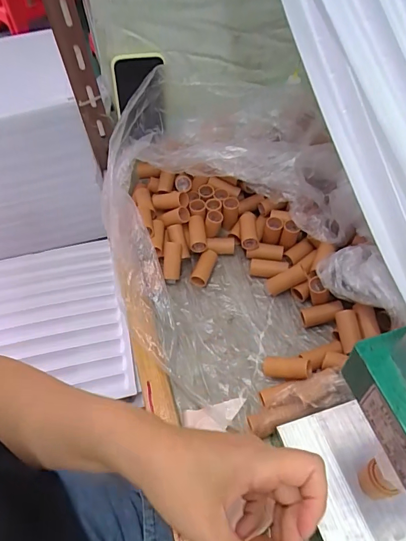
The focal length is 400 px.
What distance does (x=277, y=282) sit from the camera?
47.7cm

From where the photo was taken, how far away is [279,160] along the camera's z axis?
459 millimetres

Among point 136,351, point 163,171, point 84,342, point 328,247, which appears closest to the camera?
point 136,351

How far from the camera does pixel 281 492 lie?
0.26 m

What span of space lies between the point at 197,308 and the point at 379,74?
0.985ft

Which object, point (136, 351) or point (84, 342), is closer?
point (136, 351)

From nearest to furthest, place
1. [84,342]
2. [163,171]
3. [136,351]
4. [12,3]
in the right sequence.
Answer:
1. [136,351]
2. [163,171]
3. [84,342]
4. [12,3]

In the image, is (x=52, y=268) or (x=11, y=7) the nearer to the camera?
(x=52, y=268)

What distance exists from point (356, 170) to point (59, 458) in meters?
0.35

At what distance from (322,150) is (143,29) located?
0.29 m

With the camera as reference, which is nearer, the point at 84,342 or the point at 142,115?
the point at 142,115

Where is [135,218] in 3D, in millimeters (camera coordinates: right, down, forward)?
(-75, -58, 446)

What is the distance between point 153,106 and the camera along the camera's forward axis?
482mm

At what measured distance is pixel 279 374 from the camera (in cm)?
41.0

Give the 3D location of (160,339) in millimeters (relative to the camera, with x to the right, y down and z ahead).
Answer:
(-45, 72, 419)

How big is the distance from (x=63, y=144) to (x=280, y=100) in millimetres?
400

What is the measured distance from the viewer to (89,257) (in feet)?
2.46

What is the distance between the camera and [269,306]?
47.4 centimetres

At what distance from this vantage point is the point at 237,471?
247 millimetres

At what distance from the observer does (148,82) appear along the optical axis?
43.4cm

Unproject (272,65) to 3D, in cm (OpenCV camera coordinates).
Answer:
(10.7, -31.7, 61.8)

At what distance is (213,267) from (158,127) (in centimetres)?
18.7

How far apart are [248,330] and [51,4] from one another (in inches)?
16.82
